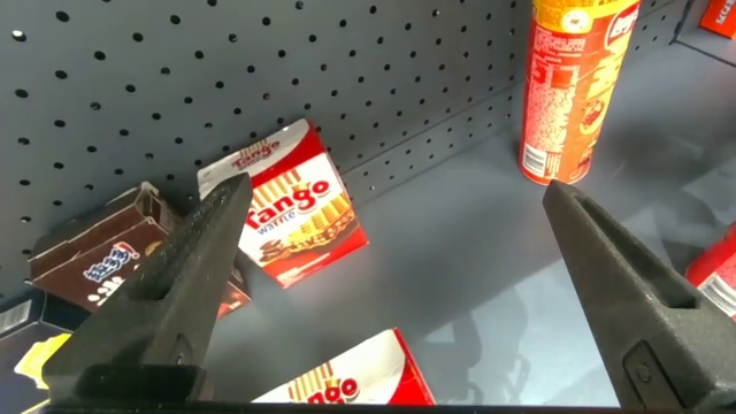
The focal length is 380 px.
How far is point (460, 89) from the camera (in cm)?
36.3
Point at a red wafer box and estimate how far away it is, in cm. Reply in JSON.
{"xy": [372, 375], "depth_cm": 16.9}
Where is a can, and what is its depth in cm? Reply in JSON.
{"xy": [581, 28], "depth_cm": 24.5}
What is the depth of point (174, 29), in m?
0.234
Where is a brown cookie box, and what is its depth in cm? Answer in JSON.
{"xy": [93, 252], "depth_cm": 26.0}
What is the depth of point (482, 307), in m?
0.323
